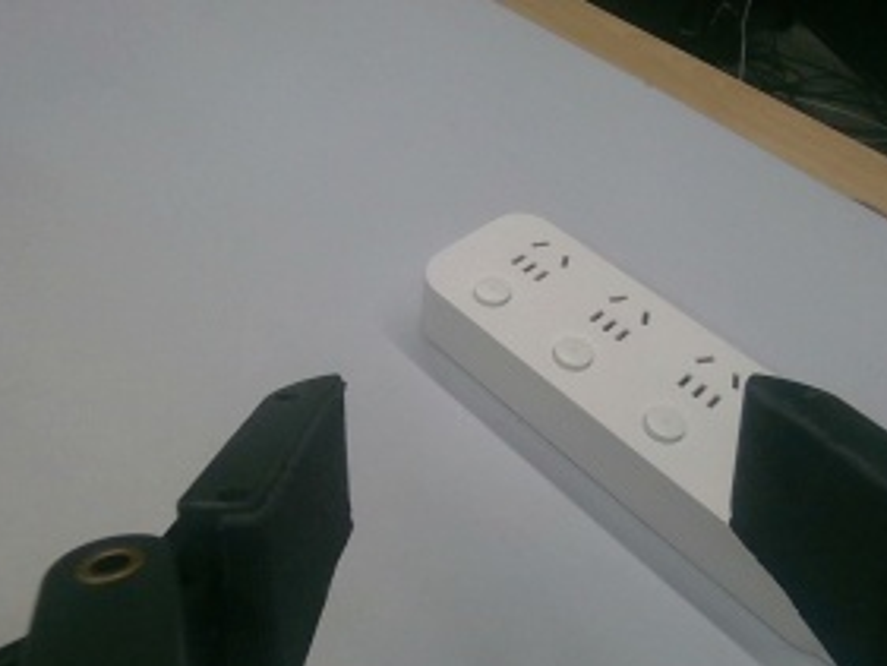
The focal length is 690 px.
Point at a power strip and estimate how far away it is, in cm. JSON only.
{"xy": [617, 377], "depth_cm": 24.6}
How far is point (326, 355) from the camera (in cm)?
28.2
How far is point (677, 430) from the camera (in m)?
0.232
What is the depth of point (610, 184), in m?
0.368
